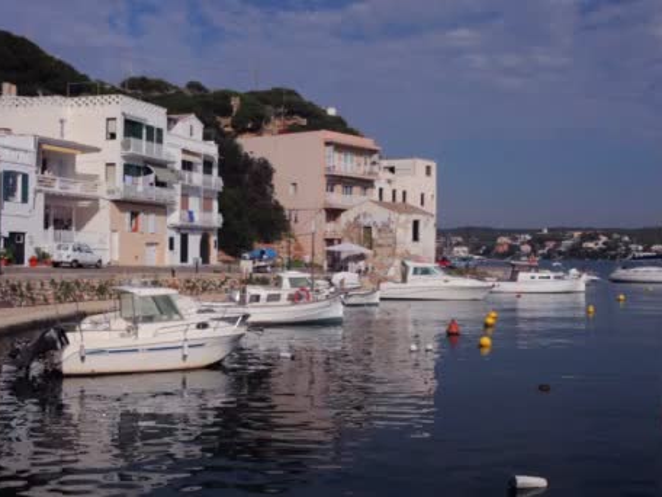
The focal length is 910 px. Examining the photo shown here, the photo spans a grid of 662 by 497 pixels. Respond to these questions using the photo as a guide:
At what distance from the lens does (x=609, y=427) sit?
19.3 m

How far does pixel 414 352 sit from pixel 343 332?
7463 mm

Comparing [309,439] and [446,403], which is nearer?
[309,439]

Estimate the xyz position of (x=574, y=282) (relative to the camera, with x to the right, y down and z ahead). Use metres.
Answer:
(20.56, 2.89, 77.61)

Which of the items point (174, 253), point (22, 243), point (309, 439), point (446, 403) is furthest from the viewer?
point (174, 253)

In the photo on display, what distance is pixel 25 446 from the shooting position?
16.4 metres

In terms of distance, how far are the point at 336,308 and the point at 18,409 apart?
22.8m

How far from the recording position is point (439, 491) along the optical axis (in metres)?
14.0

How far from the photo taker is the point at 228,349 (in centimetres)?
2640

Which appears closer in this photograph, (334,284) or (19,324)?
(19,324)

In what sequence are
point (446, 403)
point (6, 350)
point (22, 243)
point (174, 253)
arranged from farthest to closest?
point (174, 253) > point (22, 243) > point (6, 350) > point (446, 403)

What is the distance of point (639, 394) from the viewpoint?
2384 cm

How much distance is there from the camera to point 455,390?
23799 mm

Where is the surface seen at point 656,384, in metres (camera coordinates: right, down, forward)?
(9.06, 3.78, 25.55)

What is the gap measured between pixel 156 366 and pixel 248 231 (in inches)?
2052

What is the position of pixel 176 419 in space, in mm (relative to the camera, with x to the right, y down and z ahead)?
(-3283, 3622, 19361)

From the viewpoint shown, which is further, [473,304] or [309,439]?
[473,304]

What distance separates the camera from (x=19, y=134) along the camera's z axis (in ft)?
185

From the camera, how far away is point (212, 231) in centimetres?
7044

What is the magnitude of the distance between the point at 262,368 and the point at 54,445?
10903 mm

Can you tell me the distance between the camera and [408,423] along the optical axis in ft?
62.5

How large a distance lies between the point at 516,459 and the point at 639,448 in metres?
2.90

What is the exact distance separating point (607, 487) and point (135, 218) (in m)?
51.1
